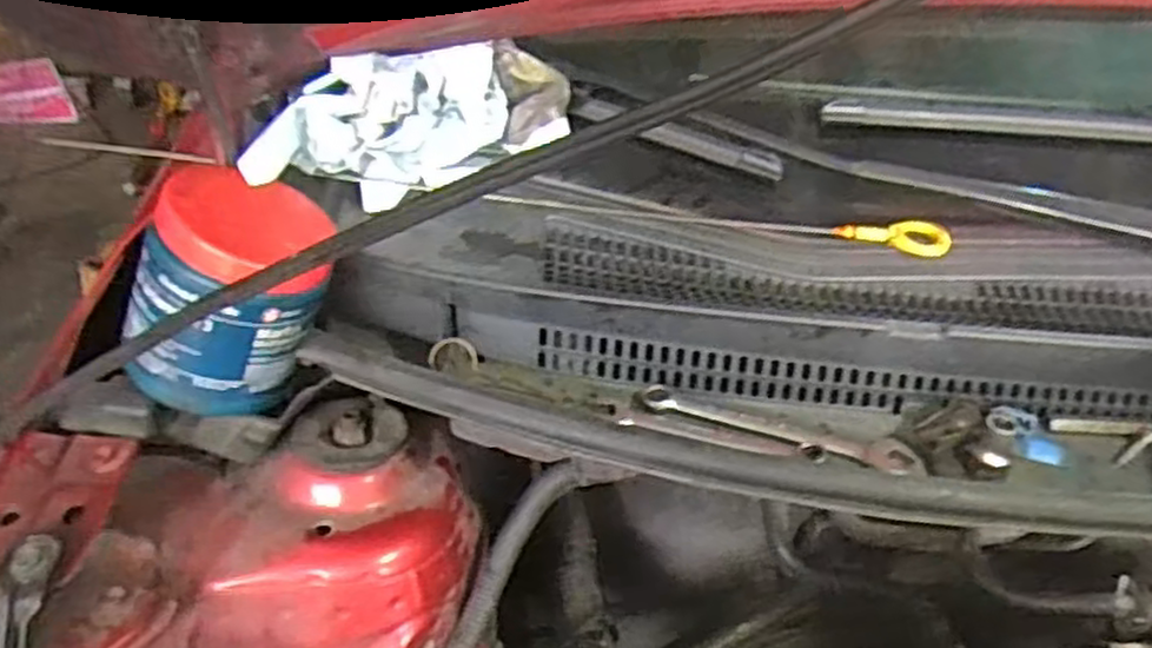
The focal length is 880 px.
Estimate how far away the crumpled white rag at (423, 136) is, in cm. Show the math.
Opposite edges: (236, 159), (570, 125)
Actual size ≈ 20.8 cm
Apparent size = √((570 − 236)² + (159 − 125)²) = 336 px
Depth = focal length × actual size / apparent size = 880 × 20.8 / 336 = 54.5 cm
